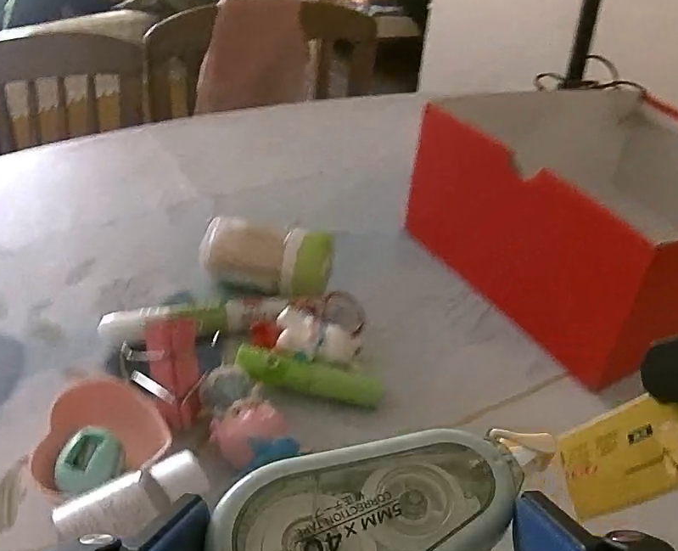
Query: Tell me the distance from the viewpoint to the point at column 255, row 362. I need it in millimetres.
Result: approximately 320 millimetres
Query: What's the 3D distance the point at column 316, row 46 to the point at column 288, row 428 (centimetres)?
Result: approximately 98.4 centimetres
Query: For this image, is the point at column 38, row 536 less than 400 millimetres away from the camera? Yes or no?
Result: yes
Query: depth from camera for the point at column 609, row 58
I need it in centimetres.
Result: approximately 90.9 centimetres
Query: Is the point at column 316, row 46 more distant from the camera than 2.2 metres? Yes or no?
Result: no
